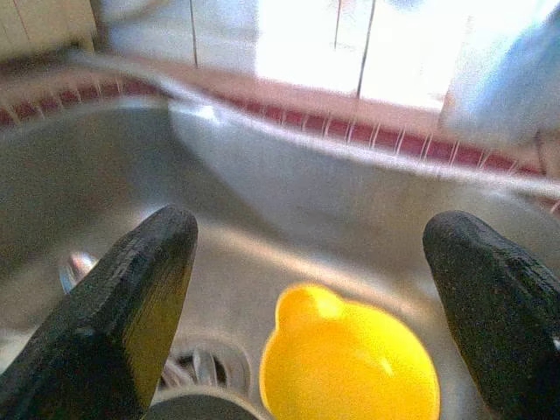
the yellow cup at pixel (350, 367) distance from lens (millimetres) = 244
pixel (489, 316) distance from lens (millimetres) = 70
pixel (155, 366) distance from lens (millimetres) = 71
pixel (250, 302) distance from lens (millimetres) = 323
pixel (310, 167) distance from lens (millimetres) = 285
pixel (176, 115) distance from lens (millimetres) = 325
